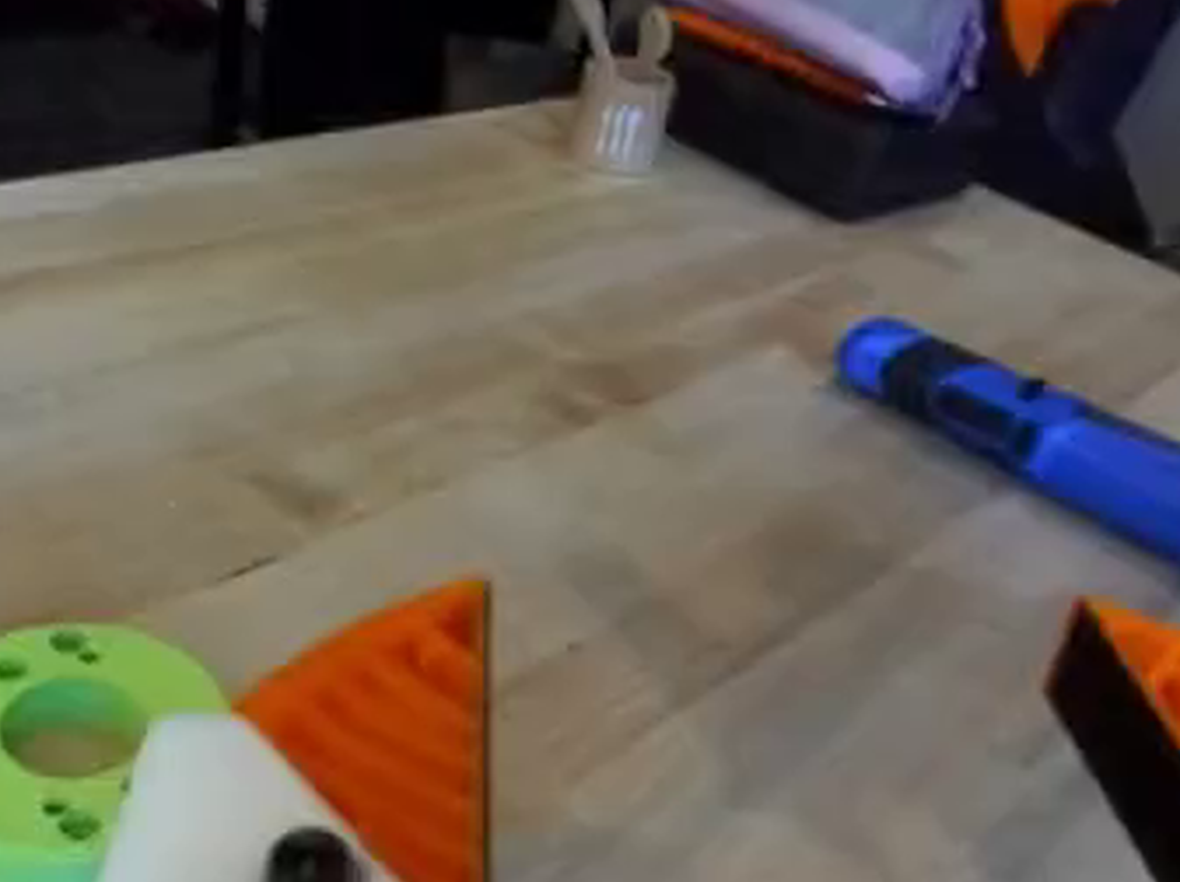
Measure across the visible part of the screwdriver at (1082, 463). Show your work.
Actual size ≈ 4.3 cm
Endpoints: (1063, 502), (1107, 414)
Size in the image = √((1107 - 1063)² + (502 - 414)²) = 98 px
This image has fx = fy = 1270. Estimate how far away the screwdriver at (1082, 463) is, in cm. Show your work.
Distance = focal length × actual size / size in the image = 1270 × 4.3 / 98 = 55.7 cm
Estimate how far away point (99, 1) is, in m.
3.435
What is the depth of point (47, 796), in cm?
33.3
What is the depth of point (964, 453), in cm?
62.1
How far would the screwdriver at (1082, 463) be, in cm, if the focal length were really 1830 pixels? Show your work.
Distance = focal length × actual size / size in the image = 1830 × 4.3 / 98 = 80.3 cm
